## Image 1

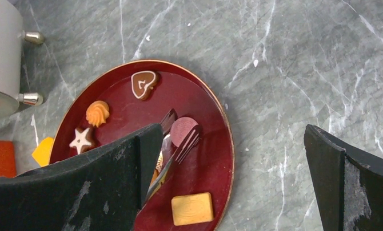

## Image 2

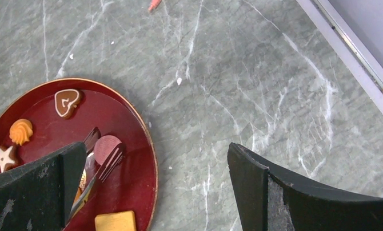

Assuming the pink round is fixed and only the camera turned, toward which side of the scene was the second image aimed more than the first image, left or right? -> Right.
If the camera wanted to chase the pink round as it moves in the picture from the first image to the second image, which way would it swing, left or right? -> Left.
